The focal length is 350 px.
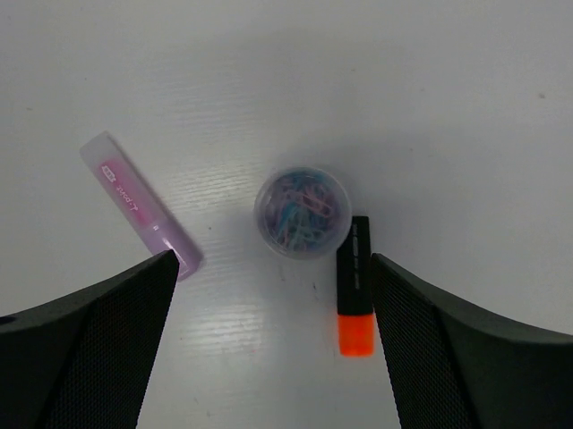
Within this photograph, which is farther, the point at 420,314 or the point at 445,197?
the point at 445,197

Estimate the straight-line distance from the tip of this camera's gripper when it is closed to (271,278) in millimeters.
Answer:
121

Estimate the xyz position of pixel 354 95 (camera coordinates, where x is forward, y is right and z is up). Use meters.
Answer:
(0.254, 0.051, 0.089)

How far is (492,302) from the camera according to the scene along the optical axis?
27.3cm

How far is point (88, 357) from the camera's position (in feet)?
0.281

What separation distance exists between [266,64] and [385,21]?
91 mm

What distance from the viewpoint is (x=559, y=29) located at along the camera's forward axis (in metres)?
0.253

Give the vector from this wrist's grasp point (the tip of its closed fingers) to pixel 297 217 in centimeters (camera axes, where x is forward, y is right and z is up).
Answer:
(6.4, 1.3, 1.7)

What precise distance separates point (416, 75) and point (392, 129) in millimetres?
42

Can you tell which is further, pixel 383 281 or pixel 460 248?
pixel 460 248

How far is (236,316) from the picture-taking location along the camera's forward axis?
0.269 metres

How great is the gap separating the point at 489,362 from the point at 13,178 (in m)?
0.308

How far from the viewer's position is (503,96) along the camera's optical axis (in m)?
0.257

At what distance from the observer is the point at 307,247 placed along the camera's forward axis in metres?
0.218

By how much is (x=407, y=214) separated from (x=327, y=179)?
0.297ft

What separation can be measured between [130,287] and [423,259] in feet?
0.732

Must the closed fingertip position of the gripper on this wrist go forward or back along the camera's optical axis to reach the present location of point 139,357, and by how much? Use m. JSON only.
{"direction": "back", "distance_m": 0.035}

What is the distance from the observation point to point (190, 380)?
0.897ft

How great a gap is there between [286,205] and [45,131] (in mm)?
188

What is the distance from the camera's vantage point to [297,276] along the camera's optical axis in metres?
0.267

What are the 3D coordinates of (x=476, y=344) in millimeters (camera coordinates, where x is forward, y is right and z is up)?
(65, 36, -24)

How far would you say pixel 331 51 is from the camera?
0.251 m

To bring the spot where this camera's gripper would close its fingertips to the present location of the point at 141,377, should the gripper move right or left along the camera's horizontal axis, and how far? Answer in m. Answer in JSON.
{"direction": "left", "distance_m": 0.042}

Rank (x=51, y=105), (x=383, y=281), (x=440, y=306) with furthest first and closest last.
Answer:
(x=51, y=105) > (x=383, y=281) > (x=440, y=306)

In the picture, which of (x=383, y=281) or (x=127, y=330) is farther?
(x=383, y=281)

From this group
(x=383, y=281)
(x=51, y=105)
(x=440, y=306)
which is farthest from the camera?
(x=51, y=105)

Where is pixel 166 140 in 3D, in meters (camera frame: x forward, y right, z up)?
(0.254, -0.087, 0.055)
